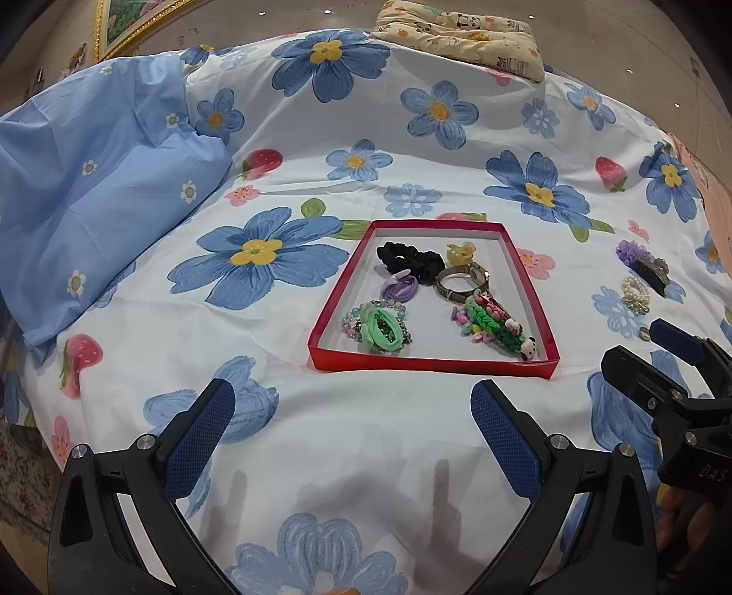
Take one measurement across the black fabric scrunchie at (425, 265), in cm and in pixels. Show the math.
Physical span ~ 8.4 cm
Edge pixels: (376, 251), (440, 271)
Apparent span = sqrt((440 - 376)**2 + (271 - 251)**2) = 67 px
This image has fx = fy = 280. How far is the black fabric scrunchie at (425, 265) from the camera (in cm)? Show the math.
Depth = focal length * physical span / apparent span = 280 * 8.4 / 67 = 35.1 cm
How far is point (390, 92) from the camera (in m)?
0.491
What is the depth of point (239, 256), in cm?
40.6
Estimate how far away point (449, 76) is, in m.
0.459
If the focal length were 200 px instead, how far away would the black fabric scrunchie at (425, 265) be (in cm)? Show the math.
Depth = focal length * physical span / apparent span = 200 * 8.4 / 67 = 25.1 cm
